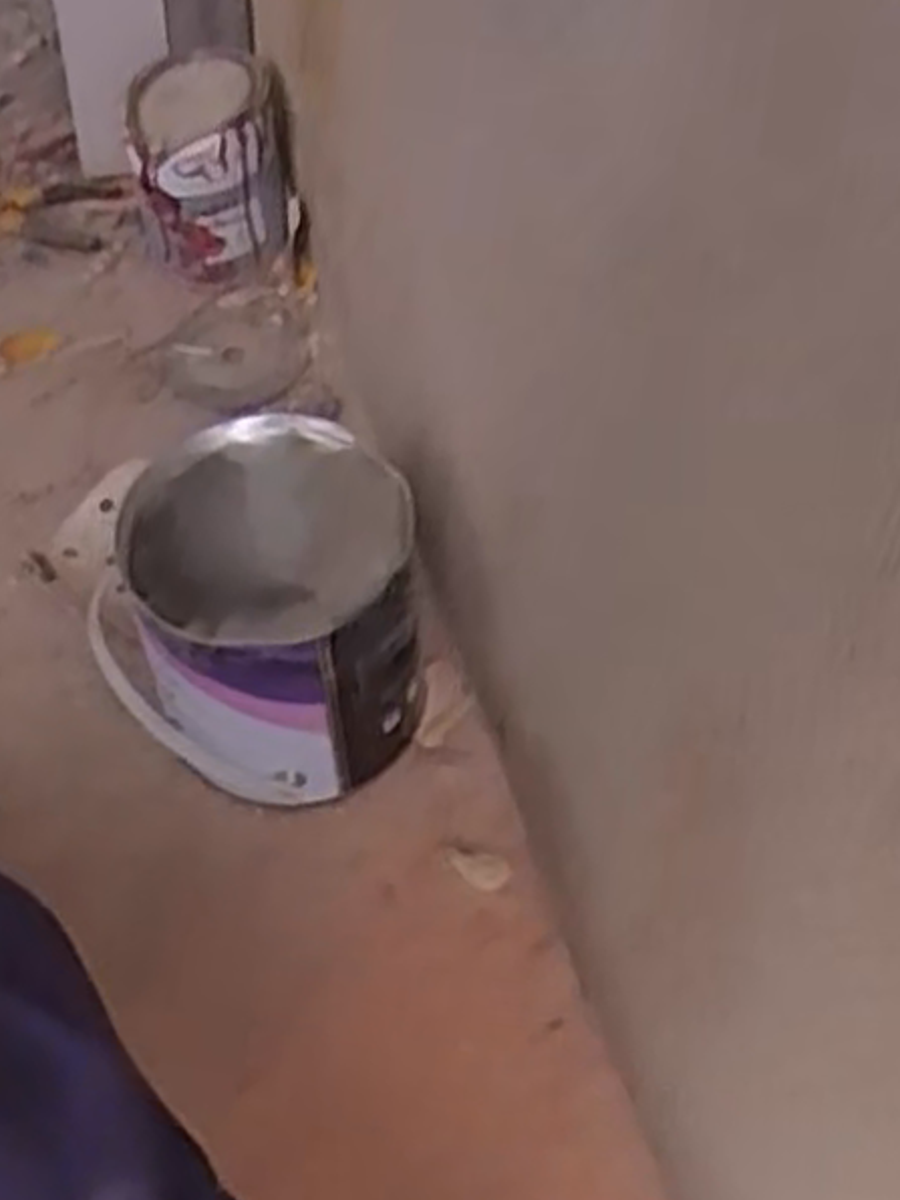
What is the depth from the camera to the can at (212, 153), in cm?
109.8
